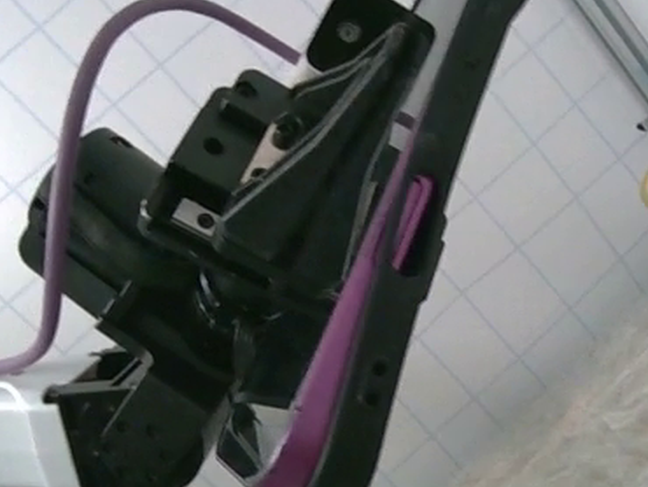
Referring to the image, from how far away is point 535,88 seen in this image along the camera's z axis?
2.537ft

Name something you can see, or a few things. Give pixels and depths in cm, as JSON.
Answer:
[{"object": "case", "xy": [419, 179], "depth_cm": 12.0}]

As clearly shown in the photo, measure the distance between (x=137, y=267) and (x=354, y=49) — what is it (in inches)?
4.84

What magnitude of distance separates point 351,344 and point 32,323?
68.6 centimetres

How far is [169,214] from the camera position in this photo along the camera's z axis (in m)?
0.236

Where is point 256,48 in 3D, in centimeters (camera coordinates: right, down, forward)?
(-6.8, -20.2, 74.4)

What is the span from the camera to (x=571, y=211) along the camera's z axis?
780 millimetres

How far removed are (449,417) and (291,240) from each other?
0.605m

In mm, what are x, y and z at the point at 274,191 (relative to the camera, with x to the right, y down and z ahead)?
(-14, -15, 206)

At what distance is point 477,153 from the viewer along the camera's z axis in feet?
2.520

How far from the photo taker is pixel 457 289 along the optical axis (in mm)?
771

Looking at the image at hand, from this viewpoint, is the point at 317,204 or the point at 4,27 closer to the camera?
the point at 317,204

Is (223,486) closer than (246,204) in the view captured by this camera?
No

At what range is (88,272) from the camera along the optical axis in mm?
302

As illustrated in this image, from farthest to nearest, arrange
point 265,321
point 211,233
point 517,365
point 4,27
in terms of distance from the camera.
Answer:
point 517,365 → point 4,27 → point 265,321 → point 211,233

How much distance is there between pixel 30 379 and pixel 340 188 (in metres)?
0.214

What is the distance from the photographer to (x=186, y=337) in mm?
299

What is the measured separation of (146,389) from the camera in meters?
0.298
